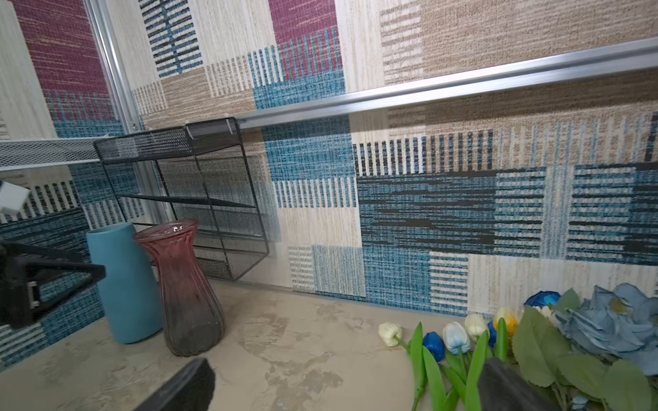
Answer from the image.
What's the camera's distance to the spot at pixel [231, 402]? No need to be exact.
0.40 m

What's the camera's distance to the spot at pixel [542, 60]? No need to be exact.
0.34 m

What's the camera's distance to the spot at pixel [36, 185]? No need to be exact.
0.66 m

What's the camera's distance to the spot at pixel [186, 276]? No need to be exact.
0.50 m

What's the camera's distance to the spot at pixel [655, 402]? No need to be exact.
0.22 m

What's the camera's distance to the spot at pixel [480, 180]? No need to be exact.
0.46 m

